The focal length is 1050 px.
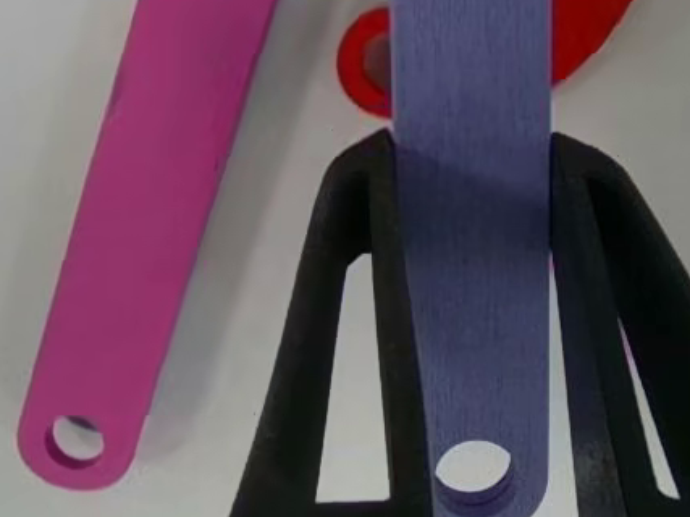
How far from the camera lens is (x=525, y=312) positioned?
0.408 ft

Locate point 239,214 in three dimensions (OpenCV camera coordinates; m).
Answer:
(-0.017, -0.008, 0.176)

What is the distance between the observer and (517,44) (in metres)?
0.115

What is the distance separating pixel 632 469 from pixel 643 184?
0.099 meters

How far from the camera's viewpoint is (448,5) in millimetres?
114

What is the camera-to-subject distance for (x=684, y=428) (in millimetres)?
92

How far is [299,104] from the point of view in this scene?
0.171 m

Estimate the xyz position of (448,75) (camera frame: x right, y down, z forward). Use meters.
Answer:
(0.012, -0.021, 0.117)

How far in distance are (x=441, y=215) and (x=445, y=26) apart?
0.022 m

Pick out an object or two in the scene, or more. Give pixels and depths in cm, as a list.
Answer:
- purple strip (472, 42): 11.5 cm

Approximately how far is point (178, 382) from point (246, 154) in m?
0.042

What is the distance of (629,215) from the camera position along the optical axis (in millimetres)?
110

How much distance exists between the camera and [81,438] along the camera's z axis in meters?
0.187

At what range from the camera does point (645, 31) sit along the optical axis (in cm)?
16.5
